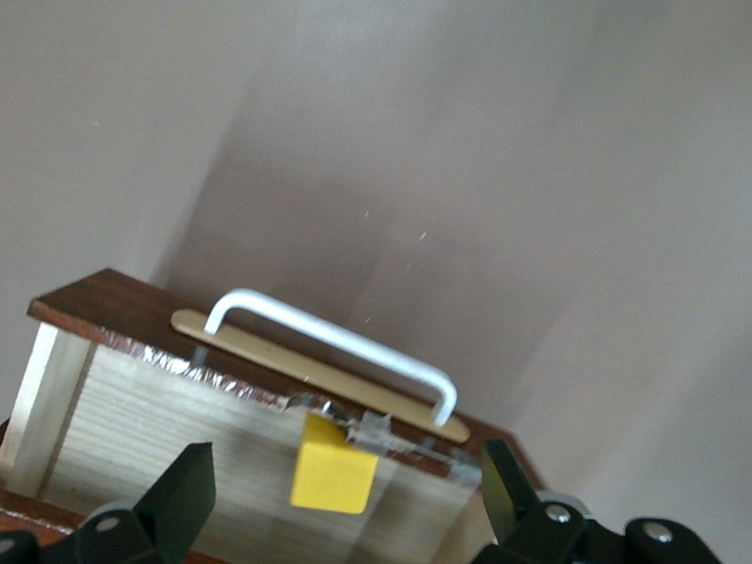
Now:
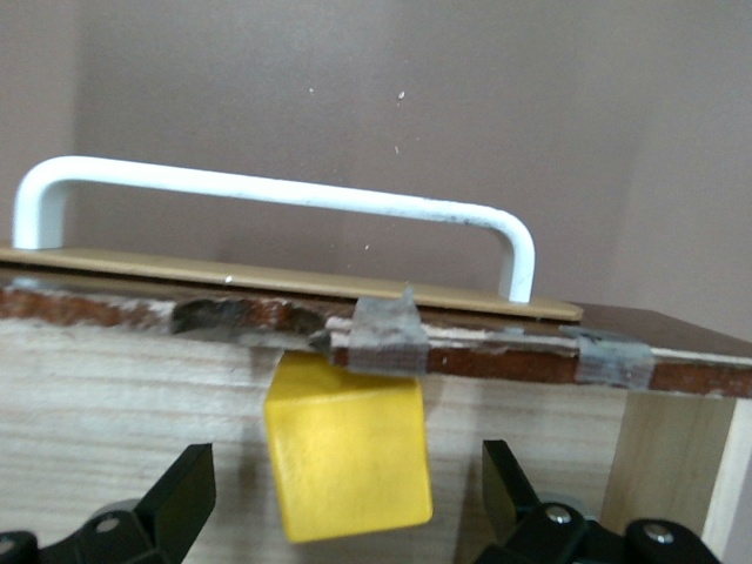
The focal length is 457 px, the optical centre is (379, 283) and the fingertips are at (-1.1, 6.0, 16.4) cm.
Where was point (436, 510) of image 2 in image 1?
[364, 508]
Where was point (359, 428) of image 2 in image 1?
[344, 465]
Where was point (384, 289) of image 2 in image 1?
[377, 402]
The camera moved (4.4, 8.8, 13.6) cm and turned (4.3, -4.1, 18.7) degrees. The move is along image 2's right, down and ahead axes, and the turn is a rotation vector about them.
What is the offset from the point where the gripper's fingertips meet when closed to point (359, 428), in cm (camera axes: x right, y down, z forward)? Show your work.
In image 1: (344, 465)
Lens distortion: small
With the camera's turn undone = (344, 465) rotated by (-4.3, 4.1, -18.7) degrees = (444, 502)
Shift in x = 444 − 359 = 85 px
Pixels from centre = 444 − 379 = 65 px
Depth = (focal length × move right − pixels from centre × move ahead) ÷ shift = (457 × 4.4 − 65 × 13.6) ÷ 85 = (2010.8 − 884) ÷ 85 = 1126.8 ÷ 85 = 13.3 cm
Right of the camera = (x − centre x) × depth ÷ focal length = (359 − 379) × 13.3 ÷ 457 = -0.6 cm
Down from the camera = (y − centre y) × depth ÷ focal length = (428 − 283) × 13.3 ÷ 457 = 4.2 cm
Offset = (right, down, depth) − fingertips = (-0.6, 4.2, 13.3) − (-1.1, 6.0, 16.4) = (0.5, -1.8, -3.1) cm
Would the fingertips close on that exact spot? no
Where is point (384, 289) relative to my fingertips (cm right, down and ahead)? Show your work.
In image 1: (377, 402)
Lens distortion: small
With the camera's turn undone = (377, 402) rotated by (-4.3, 4.1, -18.7) degrees = (455, 428)
Shift in y = 428 − 289 = 139 px
Pixels from centre = 428 − 283 = 145 px
Depth = (focal length × move down − pixels from centre × move ahead) ÷ shift = (457 × 8.8 − 145 × 13.6) ÷ 139 = (4021.6 − 1972) ÷ 139 = 2049.6 ÷ 139 = 14.7 cm
Right of the camera = (x − centre x) × depth ÷ focal length = (384 − 379) × 14.7 ÷ 457 = 0.2 cm
Down from the camera = (y − centre y) × depth ÷ focal length = (289 − 283) × 14.7 ÷ 457 = 0.2 cm
Offset = (right, down, depth) − fingertips = (0.2, 0.2, 14.7) − (-1.1, 6.0, 16.4) = (1.3, -5.8, -1.7) cm
Would the fingertips close on that exact spot? no
